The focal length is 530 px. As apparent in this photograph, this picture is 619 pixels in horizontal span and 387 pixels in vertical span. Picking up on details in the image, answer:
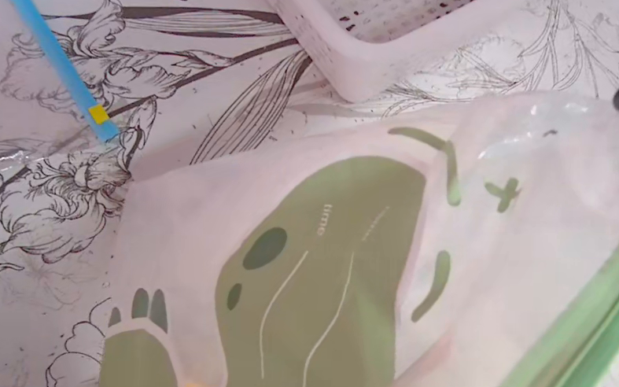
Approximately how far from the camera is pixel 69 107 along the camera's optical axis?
1.479 ft

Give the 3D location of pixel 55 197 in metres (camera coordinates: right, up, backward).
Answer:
(-0.166, -0.008, -0.419)

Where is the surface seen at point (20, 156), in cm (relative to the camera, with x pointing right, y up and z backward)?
(-19.0, 1.7, -43.1)

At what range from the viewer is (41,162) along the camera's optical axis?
0.431 meters

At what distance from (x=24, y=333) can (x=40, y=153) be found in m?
0.121

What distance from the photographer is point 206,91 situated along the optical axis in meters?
0.466

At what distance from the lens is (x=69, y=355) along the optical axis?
0.370m

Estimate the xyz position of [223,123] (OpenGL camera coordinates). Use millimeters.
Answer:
(-60, 46, -454)

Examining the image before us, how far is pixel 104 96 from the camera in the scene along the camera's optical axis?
0.458 m

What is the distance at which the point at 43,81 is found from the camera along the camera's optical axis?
0.459m

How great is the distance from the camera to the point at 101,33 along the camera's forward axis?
0.482 meters

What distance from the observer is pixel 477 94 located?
0.486 m

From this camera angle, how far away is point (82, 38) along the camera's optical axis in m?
0.479

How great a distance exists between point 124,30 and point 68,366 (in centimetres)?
24.8
